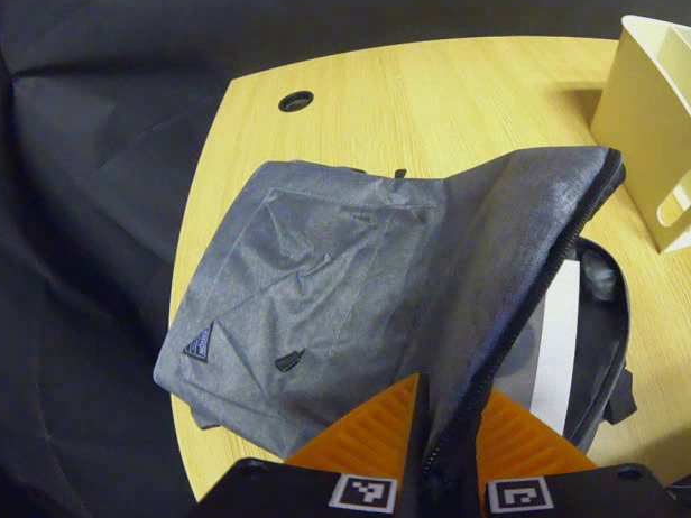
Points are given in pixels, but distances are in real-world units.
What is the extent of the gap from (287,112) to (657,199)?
1.667 ft

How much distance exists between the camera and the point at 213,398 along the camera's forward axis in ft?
0.940

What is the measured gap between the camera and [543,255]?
0.104 m

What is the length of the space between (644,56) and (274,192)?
0.426 m

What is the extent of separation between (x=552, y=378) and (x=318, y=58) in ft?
2.131

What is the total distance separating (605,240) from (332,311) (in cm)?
28.4

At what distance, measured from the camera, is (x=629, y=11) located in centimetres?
34.4

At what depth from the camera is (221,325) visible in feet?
1.040

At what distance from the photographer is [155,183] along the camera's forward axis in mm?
698

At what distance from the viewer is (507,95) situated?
422 mm

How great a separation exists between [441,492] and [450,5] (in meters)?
0.676

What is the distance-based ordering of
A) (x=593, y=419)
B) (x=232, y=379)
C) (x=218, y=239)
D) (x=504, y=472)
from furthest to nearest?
1. (x=218, y=239)
2. (x=232, y=379)
3. (x=593, y=419)
4. (x=504, y=472)

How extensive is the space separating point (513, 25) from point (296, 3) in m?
0.388

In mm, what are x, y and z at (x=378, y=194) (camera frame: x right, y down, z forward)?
(31, -72, 347)

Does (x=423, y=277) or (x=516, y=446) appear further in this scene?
(x=423, y=277)

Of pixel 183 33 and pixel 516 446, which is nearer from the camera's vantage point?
pixel 516 446

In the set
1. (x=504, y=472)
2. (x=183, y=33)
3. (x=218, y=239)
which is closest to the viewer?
(x=504, y=472)

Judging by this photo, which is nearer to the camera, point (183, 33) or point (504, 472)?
point (504, 472)

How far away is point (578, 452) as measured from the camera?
73 millimetres

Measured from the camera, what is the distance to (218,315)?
1.060ft

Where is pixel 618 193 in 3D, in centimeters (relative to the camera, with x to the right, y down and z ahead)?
(30.8, -8.4, 31.6)

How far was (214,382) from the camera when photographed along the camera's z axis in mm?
293

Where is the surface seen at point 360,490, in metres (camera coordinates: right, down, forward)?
(-0.001, 0.062, 0.068)
